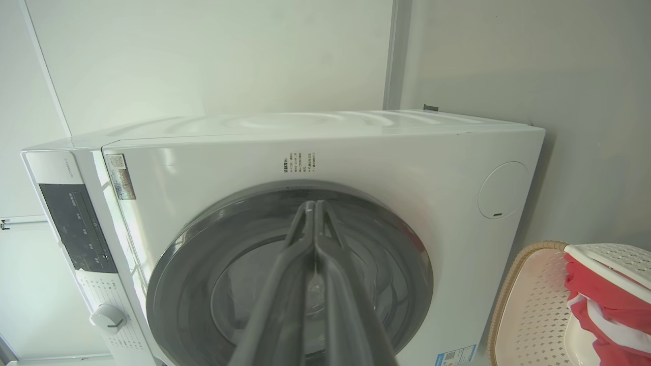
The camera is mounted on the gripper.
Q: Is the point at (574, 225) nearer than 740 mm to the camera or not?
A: yes
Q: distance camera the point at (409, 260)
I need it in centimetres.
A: 45.1 cm
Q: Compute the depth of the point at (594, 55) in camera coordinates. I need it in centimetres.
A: 36.2 cm
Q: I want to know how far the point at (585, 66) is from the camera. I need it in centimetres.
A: 37.8 cm
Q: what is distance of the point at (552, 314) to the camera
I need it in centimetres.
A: 39.1 cm
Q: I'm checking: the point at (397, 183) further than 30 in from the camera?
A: no
